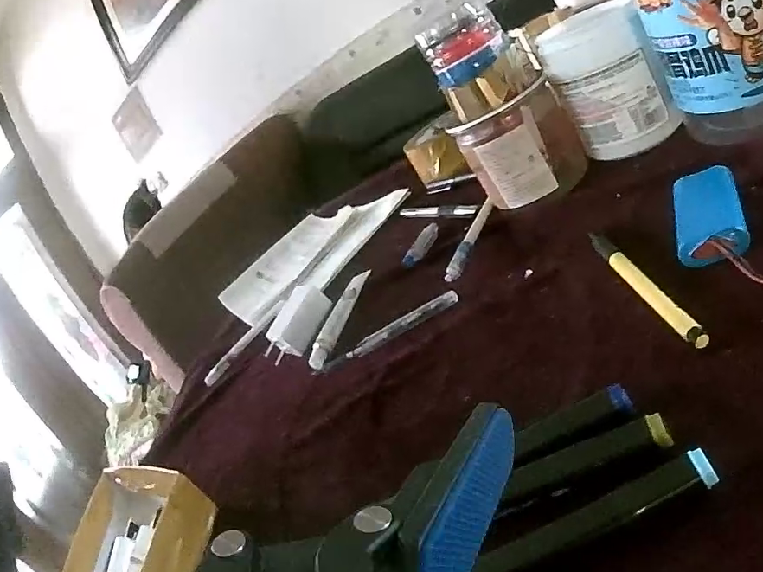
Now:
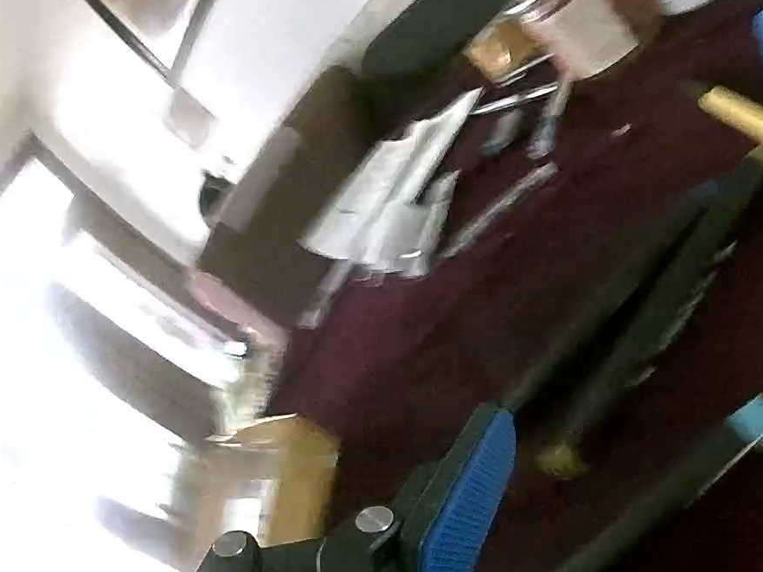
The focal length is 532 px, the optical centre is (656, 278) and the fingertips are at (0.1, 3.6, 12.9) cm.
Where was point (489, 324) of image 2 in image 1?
[376, 435]
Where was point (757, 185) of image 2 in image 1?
[644, 357]
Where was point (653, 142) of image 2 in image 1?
[556, 292]
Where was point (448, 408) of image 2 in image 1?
[326, 503]
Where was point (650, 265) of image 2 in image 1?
[534, 419]
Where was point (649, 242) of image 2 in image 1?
[537, 393]
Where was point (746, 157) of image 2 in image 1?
[636, 328]
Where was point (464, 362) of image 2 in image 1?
[347, 465]
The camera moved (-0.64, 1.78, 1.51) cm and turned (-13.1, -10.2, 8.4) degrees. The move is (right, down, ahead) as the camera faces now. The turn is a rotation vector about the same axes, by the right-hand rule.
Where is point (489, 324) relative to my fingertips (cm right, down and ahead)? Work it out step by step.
Match in image 1: (376, 435)
Lens distortion: too large to triangulate
Depth ≈ 28.1 cm
Right of the camera ≈ -9.1 cm
Down from the camera ≈ 2.5 cm
From the fingertips = (right, down, depth) - fingertips = (-9.1, 2.5, 28.1) - (0.1, 3.6, 12.9) = (-9.2, -1.1, 15.2) cm
Between the fingers? no
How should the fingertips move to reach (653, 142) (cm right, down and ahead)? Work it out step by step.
Match in image 1: (556, 292)
Lens distortion: too large to triangulate
Depth ≈ 28.2 cm
Right of the camera ≈ -0.1 cm
Down from the camera ≈ -7.4 cm
From the fingertips = (right, down, depth) - fingertips = (-0.1, -7.4, 28.2) - (0.1, 3.6, 12.9) = (-0.2, -11.0, 15.3) cm
Between the fingers? no
